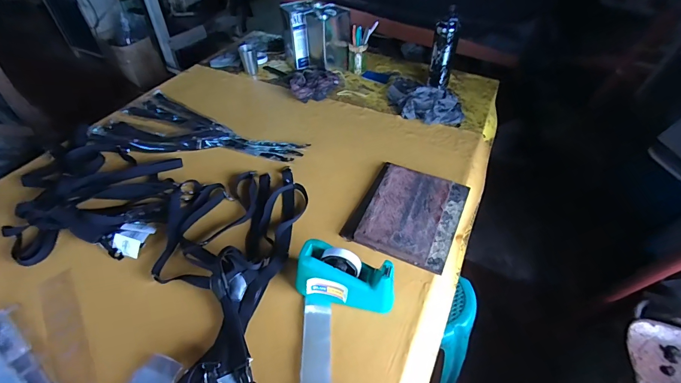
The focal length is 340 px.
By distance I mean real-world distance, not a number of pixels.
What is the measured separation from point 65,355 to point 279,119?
79.8 cm

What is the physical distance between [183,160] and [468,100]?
96.1 centimetres

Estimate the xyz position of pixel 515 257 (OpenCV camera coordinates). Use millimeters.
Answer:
(852, 320, 1667)

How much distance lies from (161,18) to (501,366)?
112.45 inches

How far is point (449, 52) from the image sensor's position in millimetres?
1188

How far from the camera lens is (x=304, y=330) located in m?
0.671

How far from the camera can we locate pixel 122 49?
238.4 centimetres

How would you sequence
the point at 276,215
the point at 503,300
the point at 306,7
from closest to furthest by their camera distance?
the point at 276,215, the point at 306,7, the point at 503,300

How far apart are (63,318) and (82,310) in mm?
33

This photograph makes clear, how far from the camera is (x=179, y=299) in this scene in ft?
2.322

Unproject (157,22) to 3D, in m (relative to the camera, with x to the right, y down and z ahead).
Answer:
(-1.274, -1.179, 2.383)

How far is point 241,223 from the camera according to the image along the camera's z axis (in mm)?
849

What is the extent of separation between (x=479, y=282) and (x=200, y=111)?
1347 millimetres

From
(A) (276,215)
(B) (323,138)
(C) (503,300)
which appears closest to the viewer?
(A) (276,215)

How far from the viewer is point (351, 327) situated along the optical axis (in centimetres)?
67.4

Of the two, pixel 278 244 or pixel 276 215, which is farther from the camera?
pixel 276 215

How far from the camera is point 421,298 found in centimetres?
71.9

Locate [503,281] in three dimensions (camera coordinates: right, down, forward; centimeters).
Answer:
(69.9, 38.8, 147.4)

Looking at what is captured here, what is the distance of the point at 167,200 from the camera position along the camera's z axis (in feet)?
2.885

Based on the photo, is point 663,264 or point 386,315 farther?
point 663,264

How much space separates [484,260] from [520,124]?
0.864m

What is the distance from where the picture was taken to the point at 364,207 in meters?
0.862

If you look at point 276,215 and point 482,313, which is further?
point 482,313
